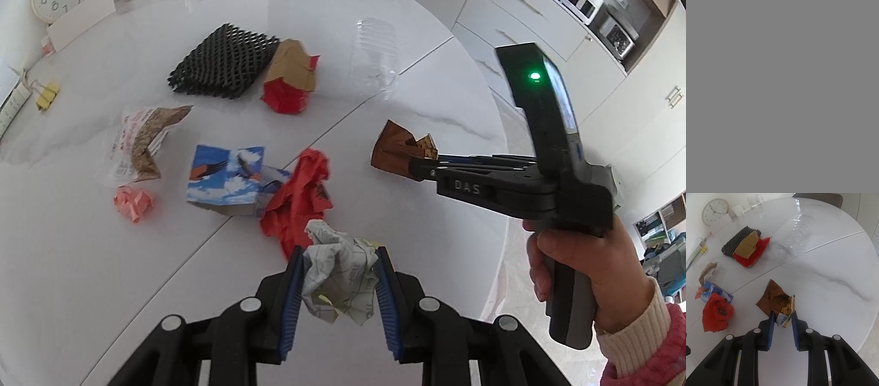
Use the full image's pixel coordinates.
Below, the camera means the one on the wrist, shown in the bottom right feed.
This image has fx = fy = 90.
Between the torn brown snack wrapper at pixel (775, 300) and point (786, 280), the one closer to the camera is the torn brown snack wrapper at pixel (775, 300).
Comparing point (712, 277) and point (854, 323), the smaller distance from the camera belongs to point (854, 323).
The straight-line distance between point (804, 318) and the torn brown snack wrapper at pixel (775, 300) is 5 cm.
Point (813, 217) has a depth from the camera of 24 cm.
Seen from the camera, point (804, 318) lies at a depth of 13 cm.
